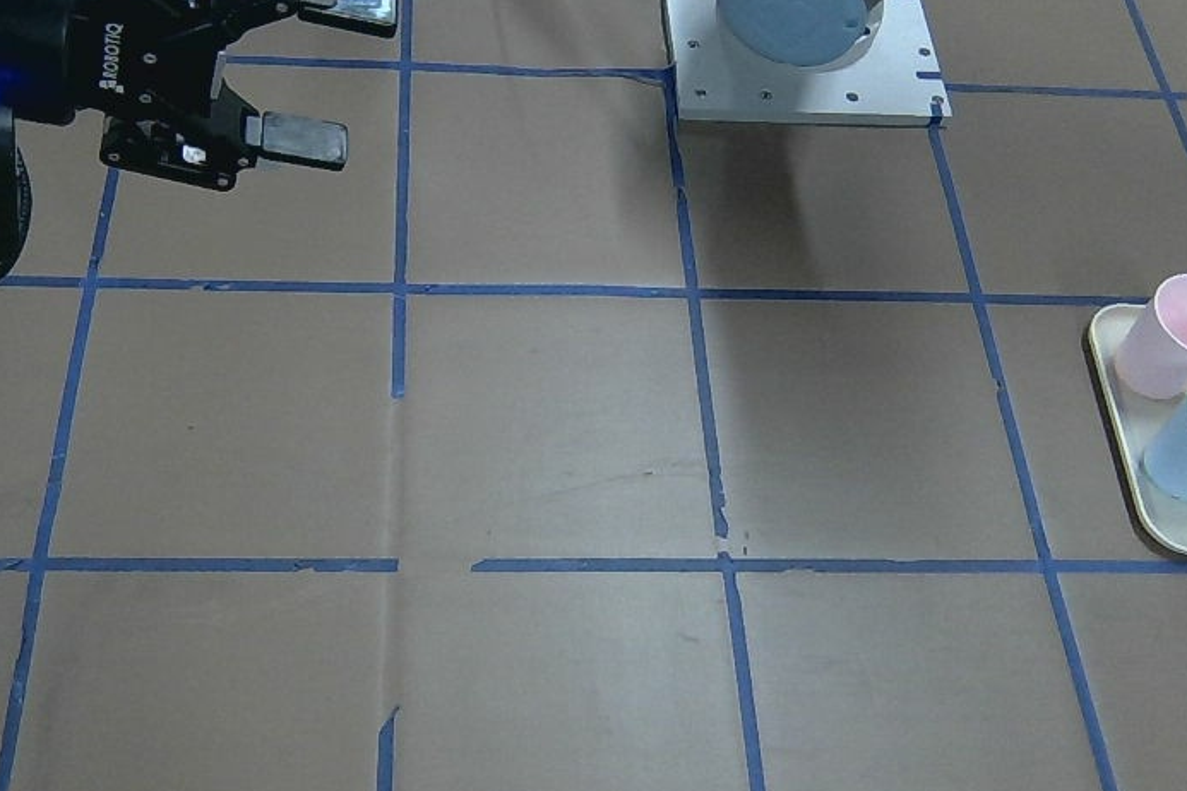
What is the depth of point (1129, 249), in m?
1.02
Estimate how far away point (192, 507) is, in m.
0.87
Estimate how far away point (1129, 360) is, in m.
0.93
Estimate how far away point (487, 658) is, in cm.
82.5
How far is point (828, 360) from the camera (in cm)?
95.1
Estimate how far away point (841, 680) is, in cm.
82.7
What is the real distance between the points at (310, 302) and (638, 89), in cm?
37.1
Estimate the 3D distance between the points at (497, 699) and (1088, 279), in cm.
61.2
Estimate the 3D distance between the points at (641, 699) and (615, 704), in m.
0.02
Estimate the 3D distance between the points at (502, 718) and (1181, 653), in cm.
48.5
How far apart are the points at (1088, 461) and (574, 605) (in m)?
0.42
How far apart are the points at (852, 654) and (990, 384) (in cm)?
26.3
